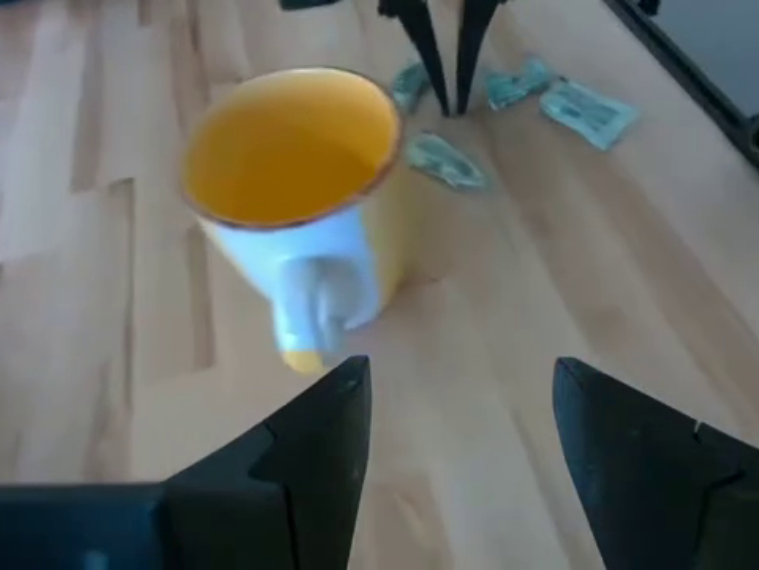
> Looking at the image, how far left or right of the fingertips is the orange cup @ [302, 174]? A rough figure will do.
6 centimeters left
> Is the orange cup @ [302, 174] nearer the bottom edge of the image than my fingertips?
no
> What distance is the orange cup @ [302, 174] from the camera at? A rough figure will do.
approximately 24 centimeters
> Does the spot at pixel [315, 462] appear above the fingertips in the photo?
no
